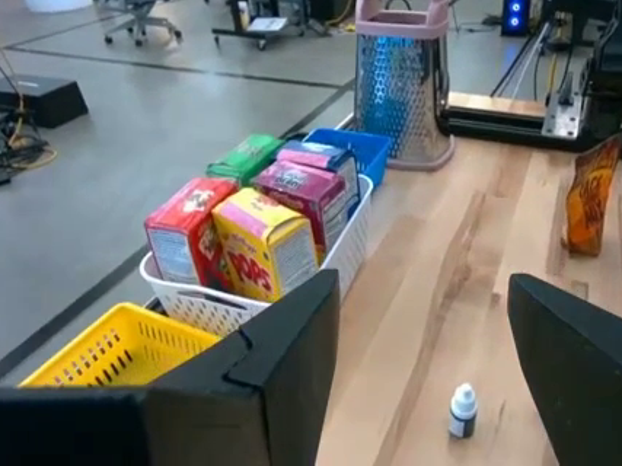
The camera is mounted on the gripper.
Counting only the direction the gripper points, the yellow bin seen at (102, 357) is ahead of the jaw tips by 0.21 meters.
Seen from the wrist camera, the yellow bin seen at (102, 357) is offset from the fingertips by 0.23 meters to the left.
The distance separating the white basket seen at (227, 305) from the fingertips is 0.28 meters.
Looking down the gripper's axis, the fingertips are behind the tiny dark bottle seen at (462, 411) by 0.16 meters.
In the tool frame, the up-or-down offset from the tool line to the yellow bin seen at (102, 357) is 0.18 meters down.
